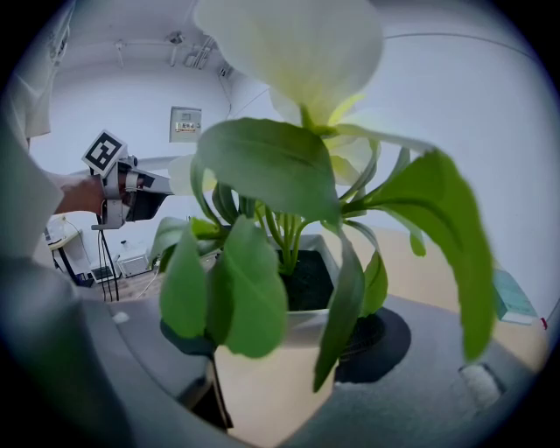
Operator: Point column 171, row 138 to point column 165, row 142, how far? (Unit: m)
Robot: About 0.08 m, straight-line.
Operator: Distance of point column 165, row 142 from the lens? (Unit: m)
Robot: Its depth is about 1.24 m.
Operator: Seen from the camera, which is farther off, point column 169, row 207 or point column 371, row 222?
Robot: Point column 169, row 207 is further.
Operator: Point column 221, row 115 vs point column 171, row 138, which is nearer the lens?
Robot: Point column 171, row 138 is nearer.
Operator: What distance is point column 179, row 202 from the camera at? (Unit: m)
Robot: Approximately 1.58 m.
Operator: So how far is point column 371, row 222 from point column 221, row 115? (Unit: m)
Robot: Straight line: 2.32 m.
